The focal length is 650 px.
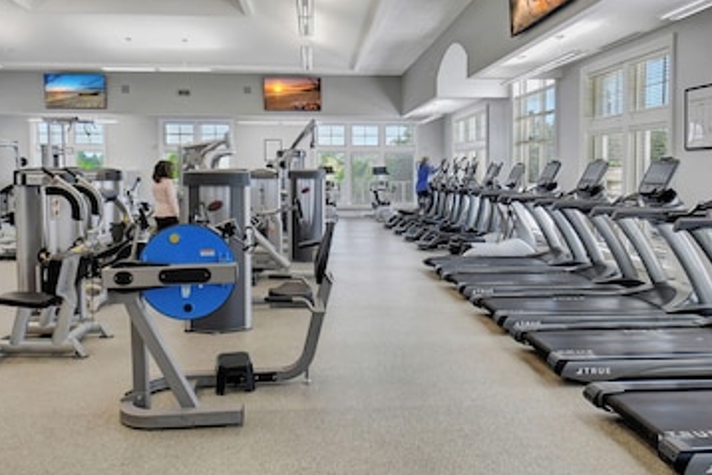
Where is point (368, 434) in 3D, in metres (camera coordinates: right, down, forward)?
(0.06, 0.96, 3.28)

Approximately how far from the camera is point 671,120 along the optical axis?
269 inches

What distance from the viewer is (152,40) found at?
14422 millimetres

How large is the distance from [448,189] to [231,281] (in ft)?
27.8

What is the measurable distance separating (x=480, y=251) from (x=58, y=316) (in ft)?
18.8

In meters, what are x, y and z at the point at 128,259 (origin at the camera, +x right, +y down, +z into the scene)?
(-1.18, 0.11, 3.39)

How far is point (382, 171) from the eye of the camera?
1660 centimetres

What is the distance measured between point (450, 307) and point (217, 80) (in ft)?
41.4

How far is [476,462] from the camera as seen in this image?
2.97 metres

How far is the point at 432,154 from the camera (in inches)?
735

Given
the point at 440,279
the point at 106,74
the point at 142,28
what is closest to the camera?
the point at 440,279

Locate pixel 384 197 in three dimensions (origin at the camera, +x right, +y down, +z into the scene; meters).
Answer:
(0.74, -1.05, 16.84)

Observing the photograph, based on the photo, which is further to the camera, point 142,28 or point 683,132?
point 142,28

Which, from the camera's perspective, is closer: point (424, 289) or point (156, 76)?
point (424, 289)

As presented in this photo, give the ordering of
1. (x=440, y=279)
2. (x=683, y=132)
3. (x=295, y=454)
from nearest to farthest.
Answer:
(x=295, y=454), (x=683, y=132), (x=440, y=279)

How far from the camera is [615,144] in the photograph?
844 cm

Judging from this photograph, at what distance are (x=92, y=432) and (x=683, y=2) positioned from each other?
5.85 meters

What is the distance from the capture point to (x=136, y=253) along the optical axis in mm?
3707

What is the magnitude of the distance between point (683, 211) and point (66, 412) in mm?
4294

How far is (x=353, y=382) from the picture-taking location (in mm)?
4061

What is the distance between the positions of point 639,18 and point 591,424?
4663 millimetres

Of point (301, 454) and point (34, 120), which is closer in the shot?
point (301, 454)

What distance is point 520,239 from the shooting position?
9.64 meters
